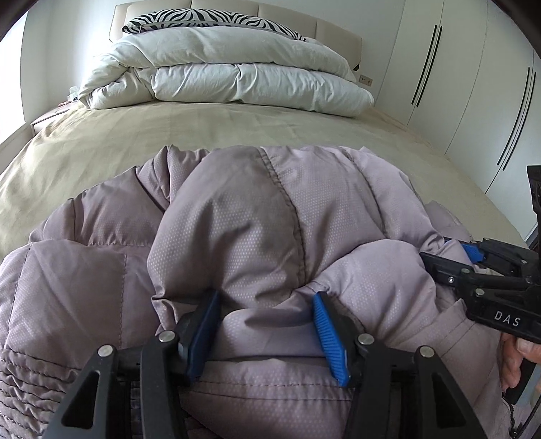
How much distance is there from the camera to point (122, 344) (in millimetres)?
81

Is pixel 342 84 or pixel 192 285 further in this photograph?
pixel 342 84

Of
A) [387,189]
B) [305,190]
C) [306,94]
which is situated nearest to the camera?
[305,190]

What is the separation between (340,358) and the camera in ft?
0.211

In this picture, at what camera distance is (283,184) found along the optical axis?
0.456ft

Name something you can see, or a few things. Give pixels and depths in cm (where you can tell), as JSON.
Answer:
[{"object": "folded white duvet", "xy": [227, 74], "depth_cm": 50.1}, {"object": "padded headboard", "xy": [335, 30]}, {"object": "zebra-striped pillow", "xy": [206, 19]}, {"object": "bed", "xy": [138, 138], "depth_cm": 30.0}]

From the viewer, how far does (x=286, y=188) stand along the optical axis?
0.137 m

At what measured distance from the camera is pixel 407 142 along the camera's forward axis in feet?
2.215

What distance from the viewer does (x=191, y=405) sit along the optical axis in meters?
0.058

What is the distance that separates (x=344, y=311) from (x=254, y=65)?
2.163ft

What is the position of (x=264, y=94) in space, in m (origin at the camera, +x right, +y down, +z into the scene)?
(-0.015, -0.363, 0.563)

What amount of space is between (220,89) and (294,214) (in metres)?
0.558

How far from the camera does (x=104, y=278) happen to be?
10.0cm

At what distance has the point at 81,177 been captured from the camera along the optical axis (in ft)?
0.669

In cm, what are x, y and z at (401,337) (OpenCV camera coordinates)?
(7.3, 6.2, 9.2)

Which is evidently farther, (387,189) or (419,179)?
(419,179)

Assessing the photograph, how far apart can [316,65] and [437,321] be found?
2.424 ft

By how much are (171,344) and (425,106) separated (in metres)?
2.142
